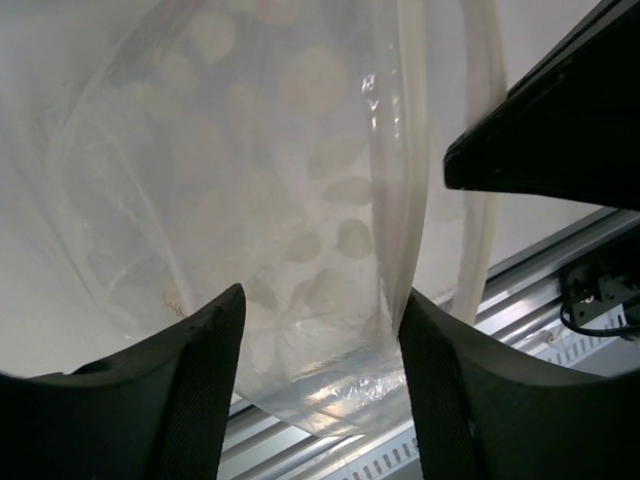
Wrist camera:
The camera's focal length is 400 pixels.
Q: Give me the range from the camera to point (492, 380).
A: 6.5 centimetres
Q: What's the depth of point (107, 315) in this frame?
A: 29.0 centimetres
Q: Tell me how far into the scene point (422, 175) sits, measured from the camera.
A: 32.8 centimetres
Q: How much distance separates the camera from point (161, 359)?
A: 7.8 centimetres
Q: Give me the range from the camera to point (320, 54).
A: 28.6 centimetres
